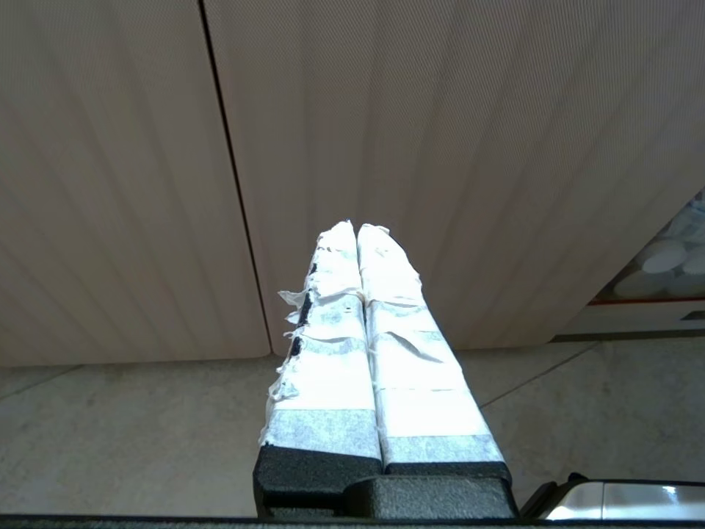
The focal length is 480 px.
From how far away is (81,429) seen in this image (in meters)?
0.700

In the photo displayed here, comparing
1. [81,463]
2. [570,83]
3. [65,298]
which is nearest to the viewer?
[570,83]

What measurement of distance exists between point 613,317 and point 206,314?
0.618m

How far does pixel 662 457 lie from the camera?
744 mm

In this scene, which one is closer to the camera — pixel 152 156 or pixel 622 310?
pixel 152 156

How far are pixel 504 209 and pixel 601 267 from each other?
19.6 cm

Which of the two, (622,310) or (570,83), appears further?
(622,310)

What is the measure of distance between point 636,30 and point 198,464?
709mm

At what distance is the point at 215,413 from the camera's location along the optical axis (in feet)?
2.399

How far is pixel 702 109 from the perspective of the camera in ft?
1.240

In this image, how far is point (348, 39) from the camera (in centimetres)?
29.7

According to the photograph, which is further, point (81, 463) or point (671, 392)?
point (671, 392)

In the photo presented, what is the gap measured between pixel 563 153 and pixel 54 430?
77.7 centimetres

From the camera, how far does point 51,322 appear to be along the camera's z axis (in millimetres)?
581

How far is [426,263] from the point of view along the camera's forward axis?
21.07 inches

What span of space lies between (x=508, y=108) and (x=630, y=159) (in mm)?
137

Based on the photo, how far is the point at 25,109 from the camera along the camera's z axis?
1.031 feet

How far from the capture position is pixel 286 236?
1.525ft

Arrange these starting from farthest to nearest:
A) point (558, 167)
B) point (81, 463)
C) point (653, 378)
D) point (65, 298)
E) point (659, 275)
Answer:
point (653, 378) → point (659, 275) → point (81, 463) → point (65, 298) → point (558, 167)

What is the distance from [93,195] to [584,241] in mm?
484

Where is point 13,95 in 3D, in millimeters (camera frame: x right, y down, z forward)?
(-228, -114, 304)

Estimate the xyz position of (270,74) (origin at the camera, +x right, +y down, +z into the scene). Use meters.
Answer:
(-0.054, -0.124, 0.311)

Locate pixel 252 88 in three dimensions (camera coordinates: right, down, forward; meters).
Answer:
(-0.067, -0.118, 0.318)
